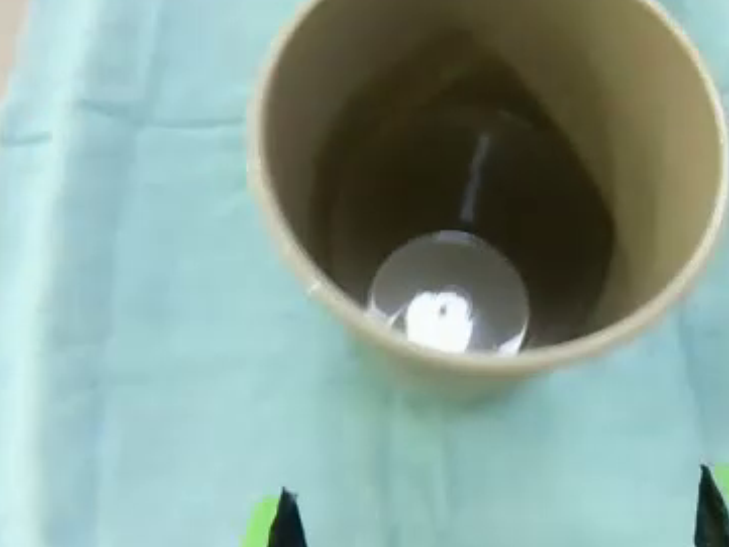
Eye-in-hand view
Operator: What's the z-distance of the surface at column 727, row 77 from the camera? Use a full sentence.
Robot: Seen from the camera, the surface at column 727, row 77 lies at a depth of 28 cm.
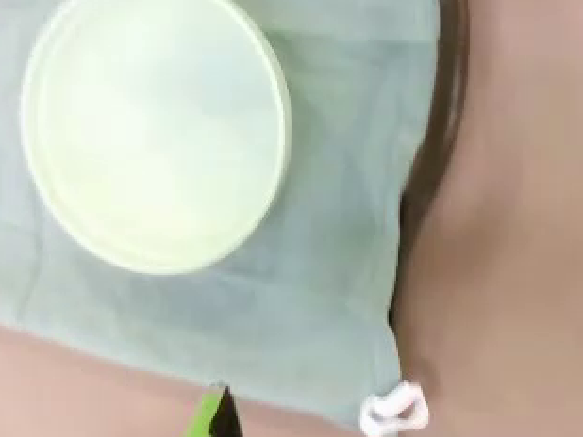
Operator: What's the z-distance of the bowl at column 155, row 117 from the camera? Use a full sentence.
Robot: Seen from the camera, the bowl at column 155, row 117 lies at a depth of 28 cm.
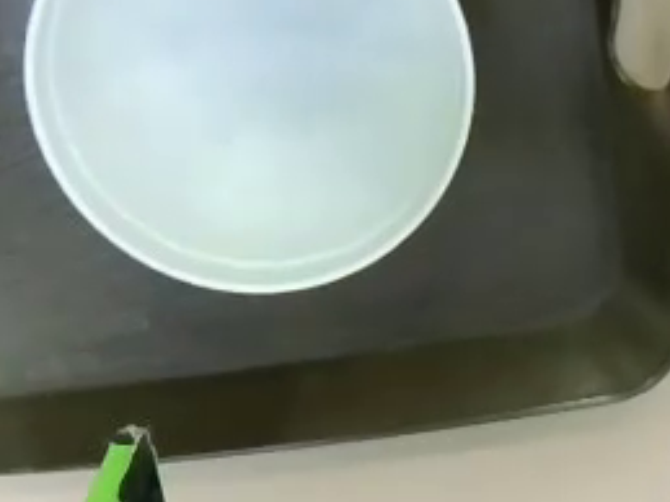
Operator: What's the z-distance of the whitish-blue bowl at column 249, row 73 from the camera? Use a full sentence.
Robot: Seen from the camera, the whitish-blue bowl at column 249, row 73 lies at a depth of 27 cm.
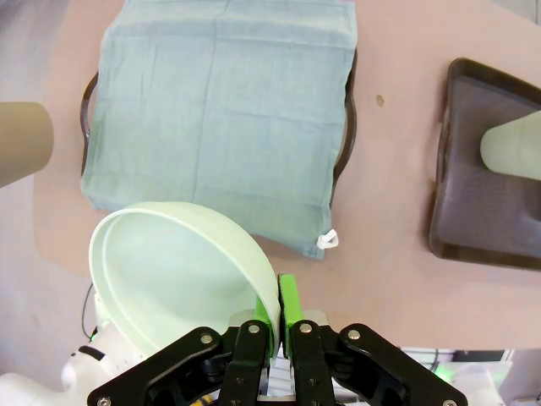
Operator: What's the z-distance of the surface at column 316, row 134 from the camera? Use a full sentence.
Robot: Seen from the camera, the surface at column 316, row 134 lies at a depth of 40 cm.
